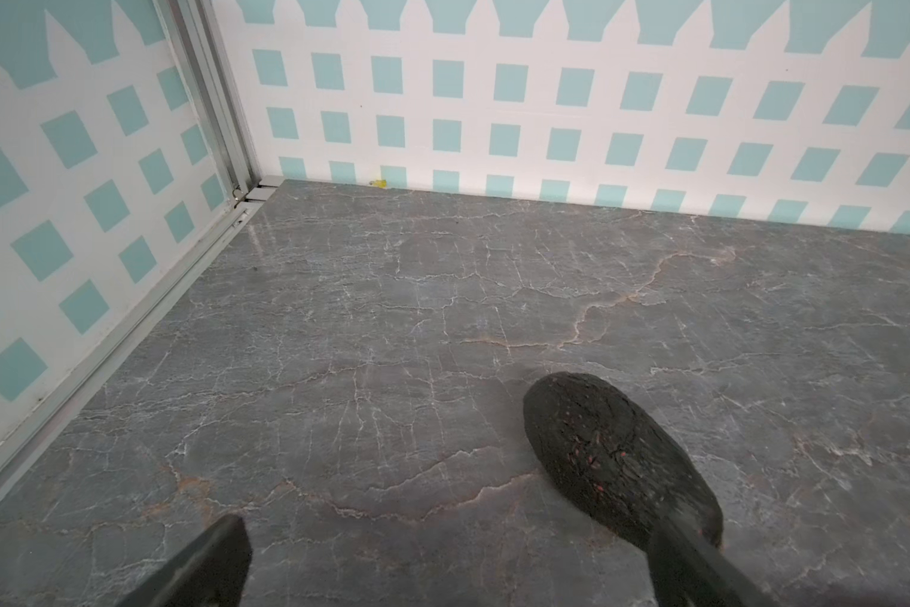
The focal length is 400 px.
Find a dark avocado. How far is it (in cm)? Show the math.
Position in the image: (616, 464)
Edge pixels: (582, 510), (662, 429)
Size in the image = sqrt((662 - 582)**2 + (510 - 429)**2) = 114 px
True size ~ 4.9 cm
Distance = focal length * true size / size in the image = 400 * 4.9 / 114 = 17.2 cm
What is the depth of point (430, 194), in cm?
41.1
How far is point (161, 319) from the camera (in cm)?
28.1
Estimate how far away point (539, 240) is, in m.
0.36
